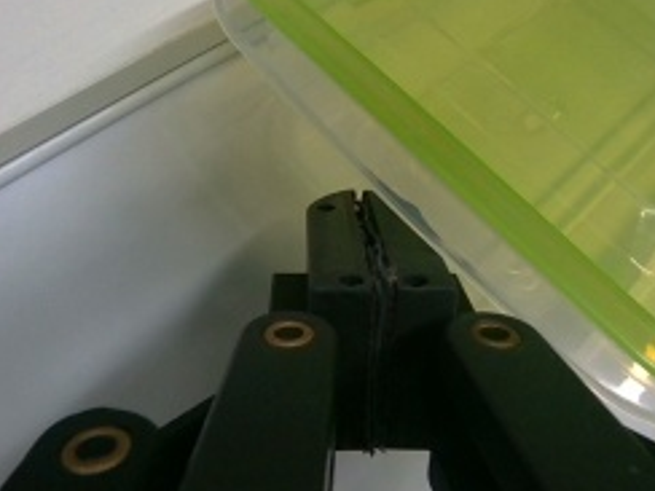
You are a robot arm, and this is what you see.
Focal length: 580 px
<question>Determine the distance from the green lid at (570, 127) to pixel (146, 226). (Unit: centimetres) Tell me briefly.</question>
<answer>Roughly 10.8 cm.</answer>
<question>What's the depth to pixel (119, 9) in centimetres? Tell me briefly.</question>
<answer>That's 12.9 cm.</answer>
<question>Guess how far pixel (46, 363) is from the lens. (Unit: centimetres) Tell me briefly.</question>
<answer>It's about 10.8 cm away.</answer>
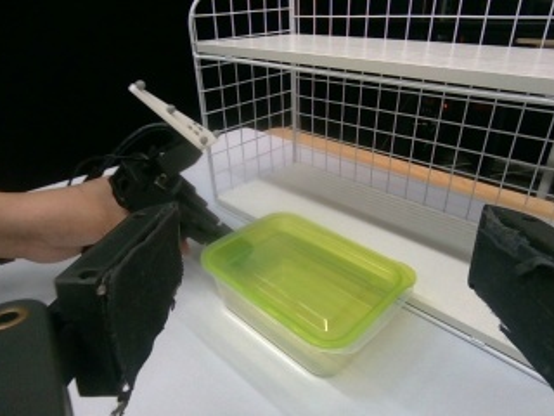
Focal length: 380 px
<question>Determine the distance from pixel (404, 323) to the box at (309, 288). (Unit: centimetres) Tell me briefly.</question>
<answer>Roughly 8.5 cm.</answer>
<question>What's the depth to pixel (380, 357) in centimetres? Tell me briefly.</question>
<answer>That's 28.2 cm.</answer>
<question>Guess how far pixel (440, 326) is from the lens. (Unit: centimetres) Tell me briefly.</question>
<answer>It's about 30.5 cm away.</answer>
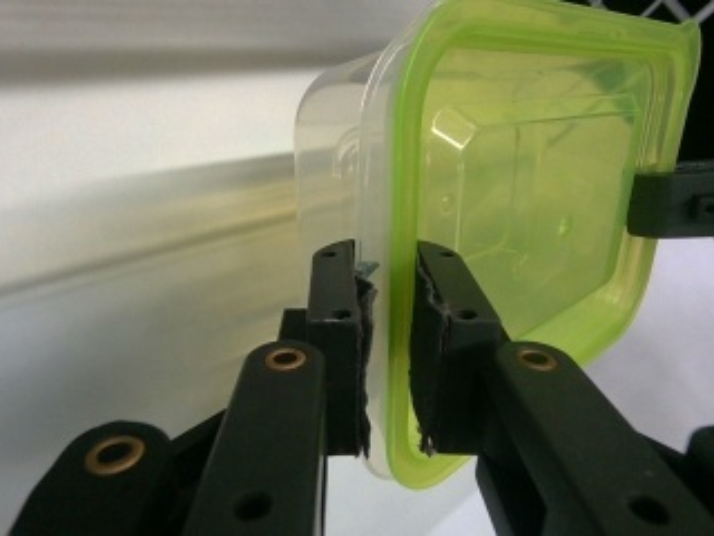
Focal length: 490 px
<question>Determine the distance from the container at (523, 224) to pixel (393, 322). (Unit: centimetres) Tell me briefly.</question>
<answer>Roughly 10.7 cm.</answer>
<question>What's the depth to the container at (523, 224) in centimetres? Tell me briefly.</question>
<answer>That's 18.4 cm.</answer>
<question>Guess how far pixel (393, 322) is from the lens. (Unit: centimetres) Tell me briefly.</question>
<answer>It's about 9.7 cm away.</answer>
